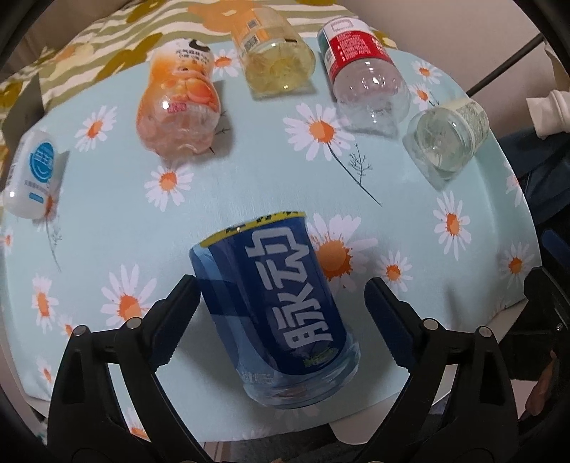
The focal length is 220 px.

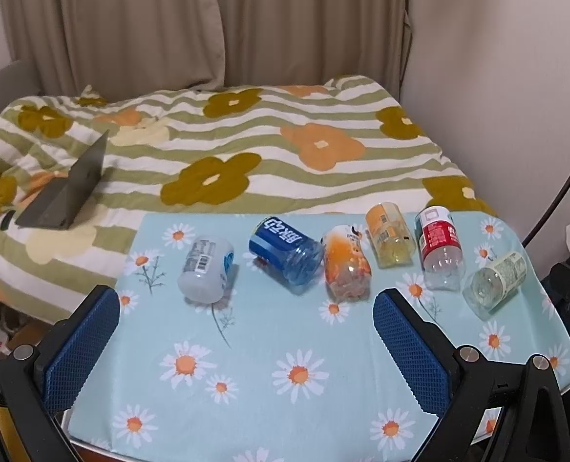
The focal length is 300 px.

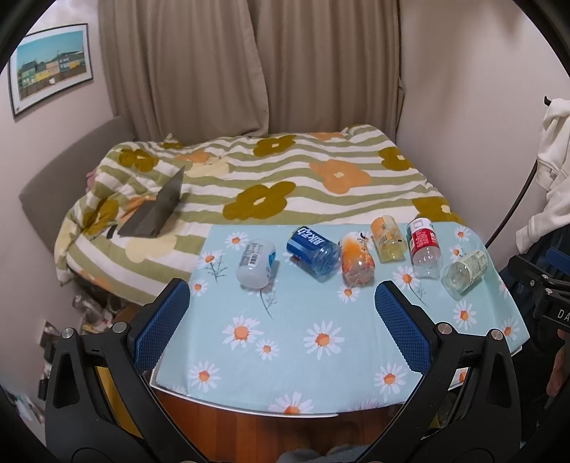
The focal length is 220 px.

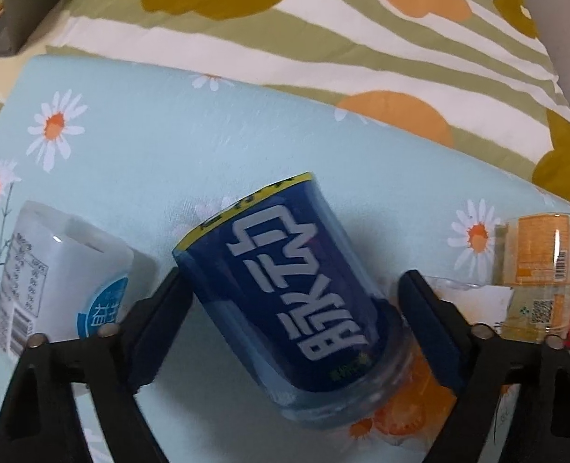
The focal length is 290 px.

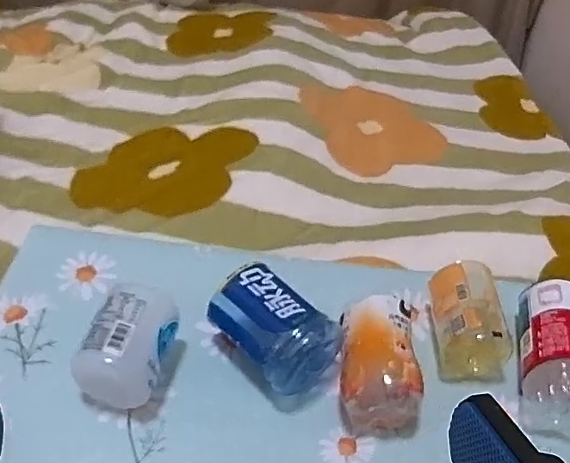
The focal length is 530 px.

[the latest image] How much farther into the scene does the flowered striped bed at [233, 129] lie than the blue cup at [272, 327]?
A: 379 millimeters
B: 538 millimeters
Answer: B
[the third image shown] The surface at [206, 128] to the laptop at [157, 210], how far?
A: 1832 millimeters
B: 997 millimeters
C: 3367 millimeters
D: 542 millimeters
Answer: B
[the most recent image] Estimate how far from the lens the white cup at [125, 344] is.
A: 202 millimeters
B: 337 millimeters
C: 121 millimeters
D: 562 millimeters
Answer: B
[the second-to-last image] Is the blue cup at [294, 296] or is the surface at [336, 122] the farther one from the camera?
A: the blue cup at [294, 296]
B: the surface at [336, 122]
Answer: B
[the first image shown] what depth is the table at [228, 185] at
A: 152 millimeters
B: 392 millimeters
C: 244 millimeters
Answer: A
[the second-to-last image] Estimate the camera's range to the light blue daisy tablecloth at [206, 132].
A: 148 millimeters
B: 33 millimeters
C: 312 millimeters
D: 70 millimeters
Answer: A
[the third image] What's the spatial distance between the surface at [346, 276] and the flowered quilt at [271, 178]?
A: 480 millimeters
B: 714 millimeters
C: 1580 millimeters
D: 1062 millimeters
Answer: B
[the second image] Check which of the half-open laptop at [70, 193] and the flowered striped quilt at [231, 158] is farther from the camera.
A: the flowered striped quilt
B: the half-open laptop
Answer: A
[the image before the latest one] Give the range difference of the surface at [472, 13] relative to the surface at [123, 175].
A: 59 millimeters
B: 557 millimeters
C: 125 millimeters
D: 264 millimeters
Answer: D
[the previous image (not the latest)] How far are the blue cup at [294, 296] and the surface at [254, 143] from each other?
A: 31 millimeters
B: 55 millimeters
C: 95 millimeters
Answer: C
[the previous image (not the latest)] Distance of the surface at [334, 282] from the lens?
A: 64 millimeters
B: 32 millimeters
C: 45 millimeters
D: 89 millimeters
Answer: D
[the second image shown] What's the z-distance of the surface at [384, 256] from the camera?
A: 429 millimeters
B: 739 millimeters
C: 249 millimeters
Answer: A
